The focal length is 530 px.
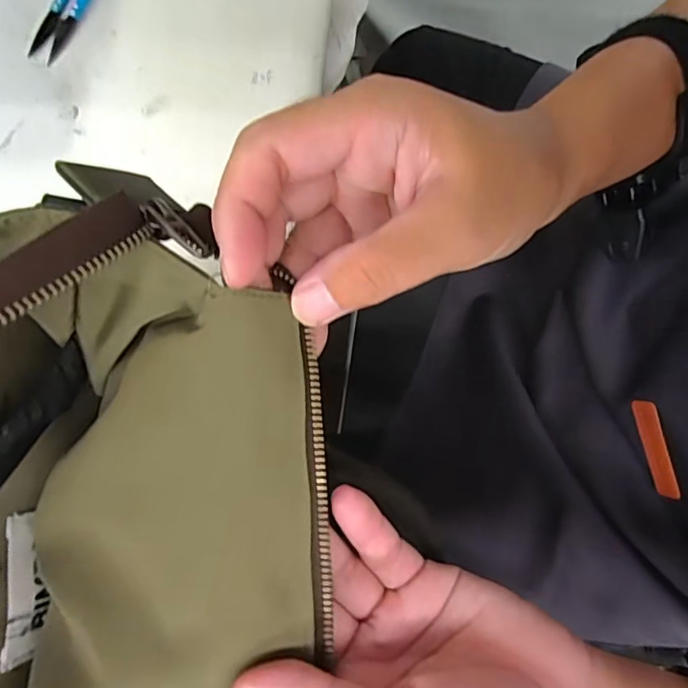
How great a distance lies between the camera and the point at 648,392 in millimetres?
330

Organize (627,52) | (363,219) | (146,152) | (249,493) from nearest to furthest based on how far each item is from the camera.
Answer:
(249,493), (363,219), (627,52), (146,152)

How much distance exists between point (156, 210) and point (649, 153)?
0.23 metres

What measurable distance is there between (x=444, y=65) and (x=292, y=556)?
0.53m

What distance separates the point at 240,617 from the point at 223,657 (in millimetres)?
14

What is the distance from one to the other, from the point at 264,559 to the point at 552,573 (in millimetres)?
279

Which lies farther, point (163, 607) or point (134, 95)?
point (134, 95)

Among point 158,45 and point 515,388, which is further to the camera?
point 515,388

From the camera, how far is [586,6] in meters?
0.62

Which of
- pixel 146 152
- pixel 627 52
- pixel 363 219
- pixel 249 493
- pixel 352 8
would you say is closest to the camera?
pixel 249 493

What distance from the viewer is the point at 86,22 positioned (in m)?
0.36

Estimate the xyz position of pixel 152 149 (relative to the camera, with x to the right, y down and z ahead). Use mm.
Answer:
(-119, -124, 347)

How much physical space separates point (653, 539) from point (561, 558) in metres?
0.07

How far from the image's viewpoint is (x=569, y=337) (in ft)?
1.40

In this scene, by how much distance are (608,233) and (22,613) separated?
1.077 feet

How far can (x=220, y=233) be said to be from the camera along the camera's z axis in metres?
0.17

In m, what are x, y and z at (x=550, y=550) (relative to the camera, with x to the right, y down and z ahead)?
(0.155, 0.153, 0.380)

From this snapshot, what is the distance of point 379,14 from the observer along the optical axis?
678 mm

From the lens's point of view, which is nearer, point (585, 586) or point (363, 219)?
point (363, 219)

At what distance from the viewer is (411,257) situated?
175mm

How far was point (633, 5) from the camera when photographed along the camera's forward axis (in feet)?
2.02

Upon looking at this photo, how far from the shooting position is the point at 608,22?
63.7 cm

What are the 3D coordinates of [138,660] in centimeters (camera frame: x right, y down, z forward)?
(-6.9, 10.9, 19.2)
